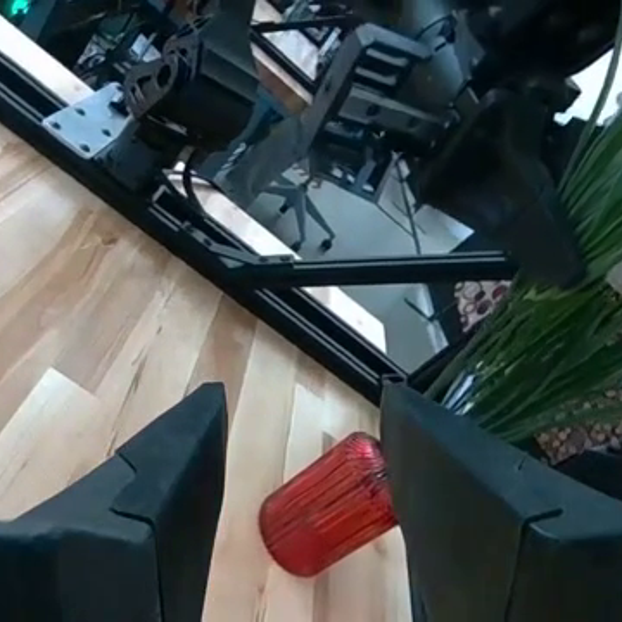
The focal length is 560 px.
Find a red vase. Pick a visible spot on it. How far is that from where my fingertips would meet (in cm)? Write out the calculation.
Where the fingertips would meet: pixel (311, 413), depth: about 11.0 cm
Red vase: pixel (327, 512), depth: about 33.8 cm
Forward = object depth - fingertip depth = 33.8 - 11.0 = 22.8 cm
Right of the fingertips: about 3.1 cm
Down from the fingertips: about 10.0 cm
Distance = sqrt(forward^2 + right^2 + down^2) = sqrt(22.8^2 + 3.1^2 + 10.0^2) = 25.1 cm
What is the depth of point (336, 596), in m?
0.374
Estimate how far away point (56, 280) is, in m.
0.398
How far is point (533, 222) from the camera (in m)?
0.228
